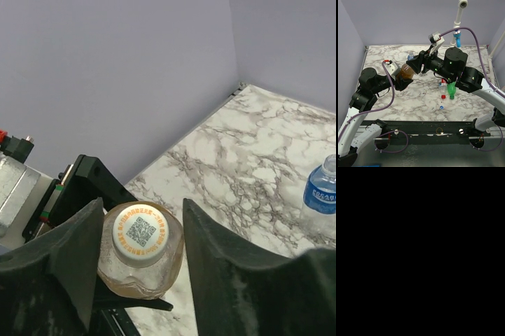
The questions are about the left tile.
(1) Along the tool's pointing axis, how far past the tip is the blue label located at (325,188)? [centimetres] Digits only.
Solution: 17
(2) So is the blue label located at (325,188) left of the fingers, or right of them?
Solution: right
